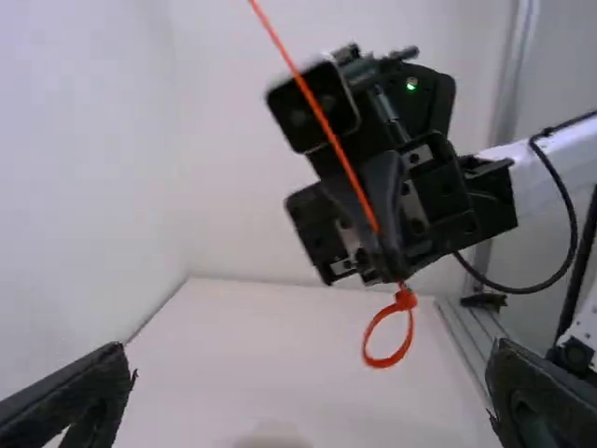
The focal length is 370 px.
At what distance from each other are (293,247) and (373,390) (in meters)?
0.466

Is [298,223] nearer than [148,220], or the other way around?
[298,223]

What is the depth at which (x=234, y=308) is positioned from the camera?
0.884 m

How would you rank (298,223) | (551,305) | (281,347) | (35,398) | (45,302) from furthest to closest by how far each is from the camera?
(551,305) > (281,347) > (45,302) > (298,223) > (35,398)

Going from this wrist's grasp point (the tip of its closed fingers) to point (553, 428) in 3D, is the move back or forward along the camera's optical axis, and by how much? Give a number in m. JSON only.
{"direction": "back", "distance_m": 0.022}

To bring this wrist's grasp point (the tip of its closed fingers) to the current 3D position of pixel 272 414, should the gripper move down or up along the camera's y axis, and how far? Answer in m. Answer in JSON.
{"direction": "down", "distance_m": 0.258}

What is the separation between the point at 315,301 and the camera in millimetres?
942

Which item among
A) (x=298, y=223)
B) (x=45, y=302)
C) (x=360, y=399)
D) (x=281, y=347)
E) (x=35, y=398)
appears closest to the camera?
(x=35, y=398)

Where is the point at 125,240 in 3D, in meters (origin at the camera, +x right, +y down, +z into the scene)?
(-0.366, 0.026, 0.732)

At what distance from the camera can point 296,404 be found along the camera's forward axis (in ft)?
1.939

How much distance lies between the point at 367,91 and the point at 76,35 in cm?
59.4

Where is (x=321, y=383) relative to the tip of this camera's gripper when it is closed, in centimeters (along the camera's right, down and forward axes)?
(2.6, 24.0, 54.7)

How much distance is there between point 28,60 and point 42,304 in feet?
1.115

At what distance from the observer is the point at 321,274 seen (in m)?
0.233

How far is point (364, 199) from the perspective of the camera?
16.6 centimetres

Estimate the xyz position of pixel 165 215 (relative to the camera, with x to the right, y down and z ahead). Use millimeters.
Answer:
(-351, -31, 906)

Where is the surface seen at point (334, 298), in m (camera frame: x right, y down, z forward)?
(0.073, 0.187, 0.964)

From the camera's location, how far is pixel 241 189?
0.975 metres

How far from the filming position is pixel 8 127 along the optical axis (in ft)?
1.514

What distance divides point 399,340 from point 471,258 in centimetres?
30.5

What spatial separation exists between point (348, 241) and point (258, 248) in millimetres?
827

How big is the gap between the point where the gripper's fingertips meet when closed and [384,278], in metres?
0.060

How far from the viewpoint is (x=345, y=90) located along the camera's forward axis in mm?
193

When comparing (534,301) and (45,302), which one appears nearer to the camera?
(45,302)

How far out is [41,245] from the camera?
51.8 centimetres

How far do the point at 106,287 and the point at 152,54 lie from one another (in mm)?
518

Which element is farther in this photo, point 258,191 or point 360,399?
point 258,191
